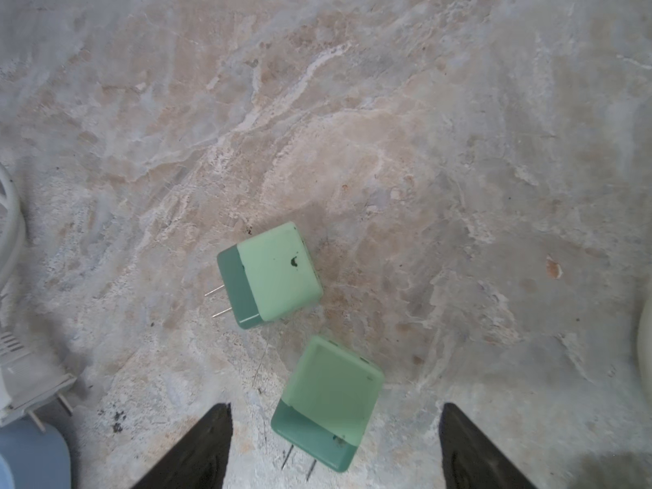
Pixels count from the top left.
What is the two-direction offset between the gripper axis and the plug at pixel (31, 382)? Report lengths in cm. 15.8 cm to the left, then 3.2 cm down
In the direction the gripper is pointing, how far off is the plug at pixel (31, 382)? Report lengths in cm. around 4.5 cm
